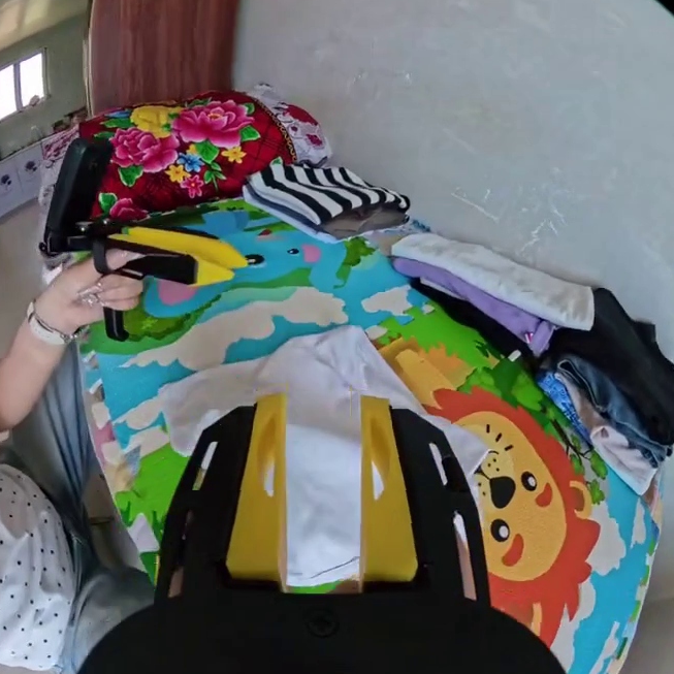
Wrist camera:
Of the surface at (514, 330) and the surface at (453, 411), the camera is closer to the surface at (453, 411).
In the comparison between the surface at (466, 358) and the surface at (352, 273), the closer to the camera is the surface at (466, 358).
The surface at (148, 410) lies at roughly 0.34 m from the camera.
